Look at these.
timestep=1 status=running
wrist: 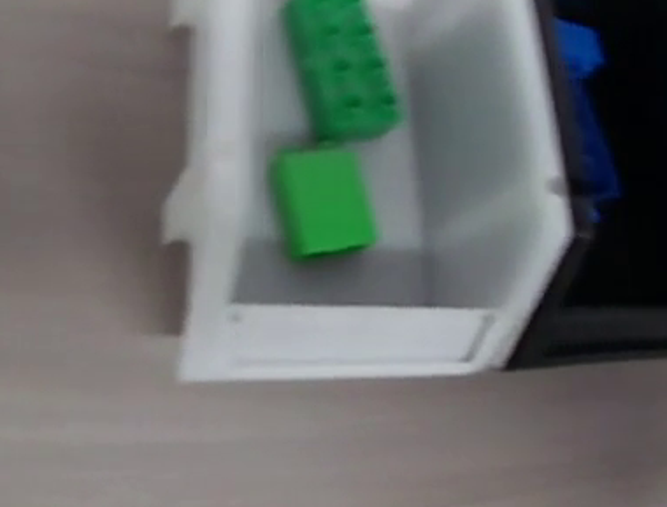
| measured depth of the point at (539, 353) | 27 cm |
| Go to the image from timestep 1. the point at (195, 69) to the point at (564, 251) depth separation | 4 cm |
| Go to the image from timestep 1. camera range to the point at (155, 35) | 28 cm |
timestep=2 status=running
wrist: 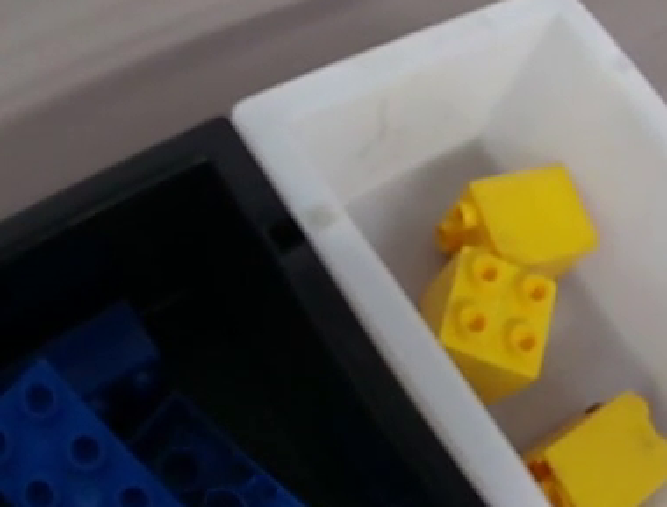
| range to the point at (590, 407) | 23 cm |
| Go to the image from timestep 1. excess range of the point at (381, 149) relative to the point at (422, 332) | 6 cm |
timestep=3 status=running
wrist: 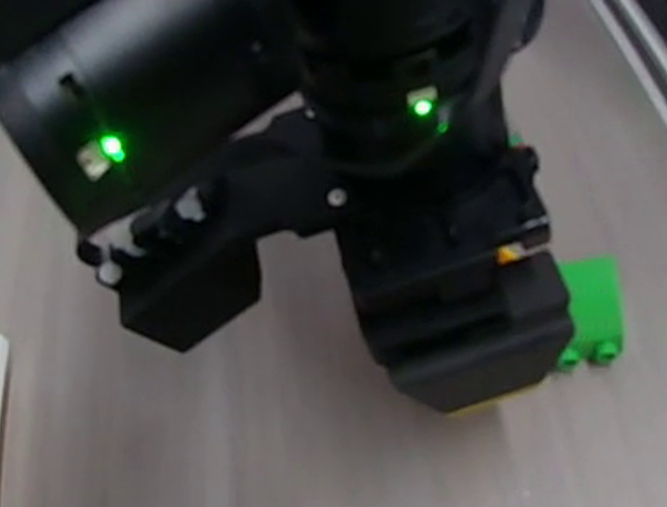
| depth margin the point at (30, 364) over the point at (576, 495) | 13 cm |
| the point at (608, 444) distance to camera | 26 cm |
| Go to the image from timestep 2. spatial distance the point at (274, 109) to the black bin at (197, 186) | 3 cm |
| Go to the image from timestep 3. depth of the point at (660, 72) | 35 cm |
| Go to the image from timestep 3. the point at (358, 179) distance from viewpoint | 21 cm |
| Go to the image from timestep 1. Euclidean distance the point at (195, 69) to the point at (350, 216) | 8 cm |
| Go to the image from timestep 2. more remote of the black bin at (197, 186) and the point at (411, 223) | The point at (411, 223) |
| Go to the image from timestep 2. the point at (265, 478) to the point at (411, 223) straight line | 11 cm |
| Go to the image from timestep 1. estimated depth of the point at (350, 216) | 28 cm |
